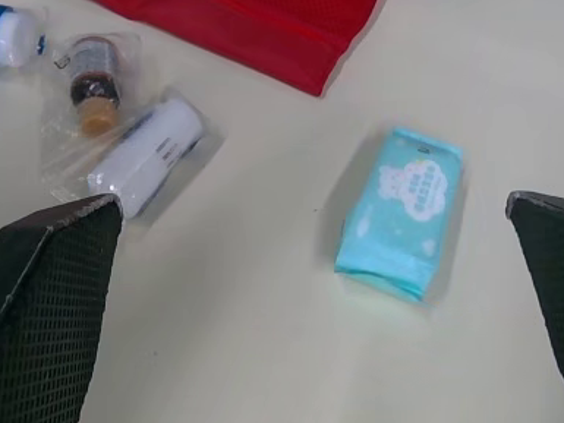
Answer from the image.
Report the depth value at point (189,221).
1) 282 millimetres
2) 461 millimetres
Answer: 1
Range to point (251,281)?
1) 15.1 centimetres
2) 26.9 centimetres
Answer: 2
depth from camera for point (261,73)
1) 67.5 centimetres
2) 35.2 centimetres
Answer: 2
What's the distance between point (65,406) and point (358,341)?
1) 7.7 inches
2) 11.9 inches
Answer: 1
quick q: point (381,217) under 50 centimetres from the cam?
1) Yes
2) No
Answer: 1
